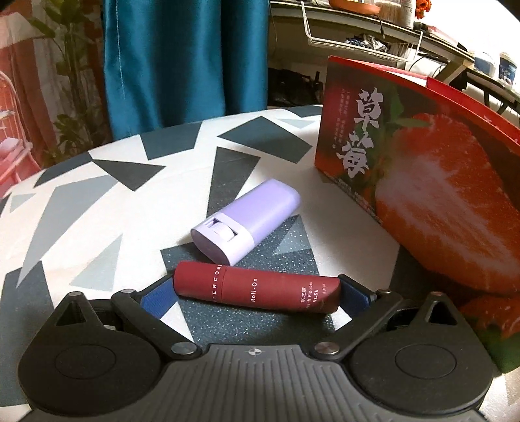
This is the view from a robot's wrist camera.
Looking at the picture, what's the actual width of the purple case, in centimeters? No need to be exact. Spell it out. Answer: Four centimetres.
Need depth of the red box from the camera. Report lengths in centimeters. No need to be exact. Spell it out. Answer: Thirteen centimetres.
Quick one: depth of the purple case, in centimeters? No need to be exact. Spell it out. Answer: Sixteen centimetres.
